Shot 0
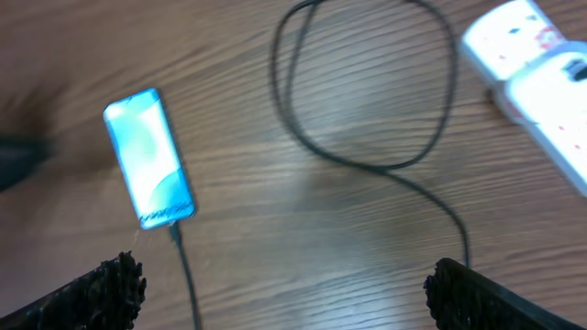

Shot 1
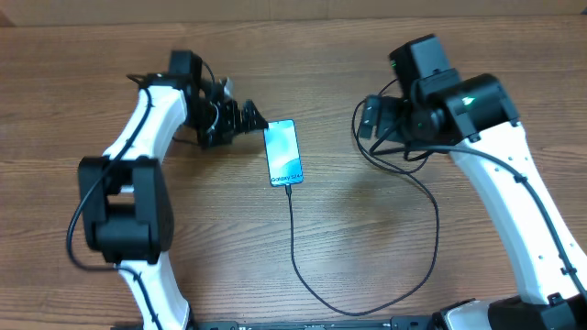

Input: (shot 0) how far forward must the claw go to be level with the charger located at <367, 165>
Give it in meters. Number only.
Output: 0.222
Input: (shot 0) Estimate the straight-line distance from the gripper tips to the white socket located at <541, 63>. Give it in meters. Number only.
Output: 0.284
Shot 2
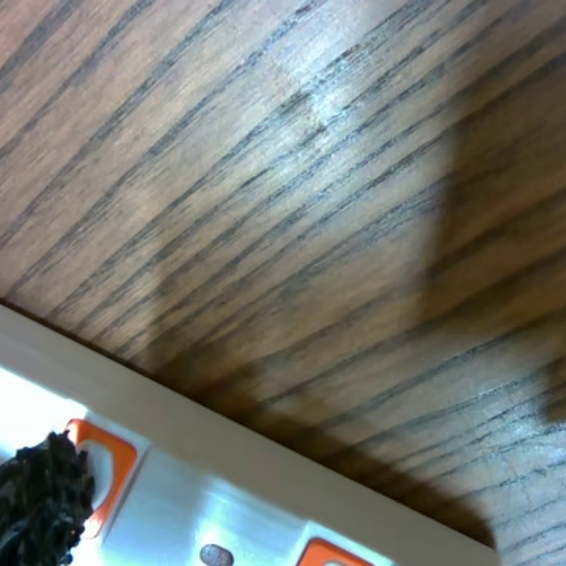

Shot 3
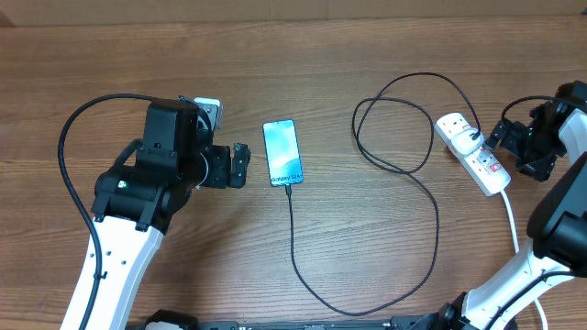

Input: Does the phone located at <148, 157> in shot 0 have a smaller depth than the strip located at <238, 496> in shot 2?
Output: No
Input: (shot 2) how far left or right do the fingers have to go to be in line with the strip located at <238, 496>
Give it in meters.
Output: left by 0.020
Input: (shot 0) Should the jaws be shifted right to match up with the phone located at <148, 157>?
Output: No
